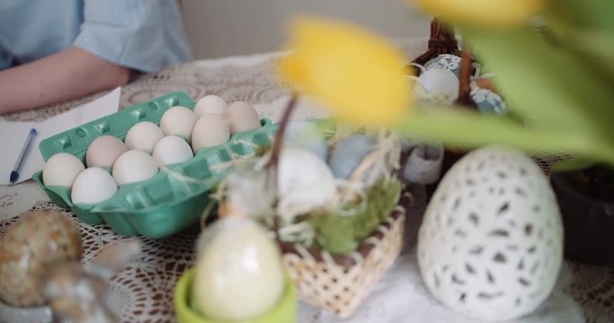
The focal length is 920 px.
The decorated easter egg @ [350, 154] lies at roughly 33.1 in from the camera.
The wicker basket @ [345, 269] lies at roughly 31.8 in from the camera.
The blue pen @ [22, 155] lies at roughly 47.1 in from the camera.
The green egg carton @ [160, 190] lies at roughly 39.1 in from the camera.
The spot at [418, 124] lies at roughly 26.6 in from the camera.
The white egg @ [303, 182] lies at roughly 31.8 in from the camera.
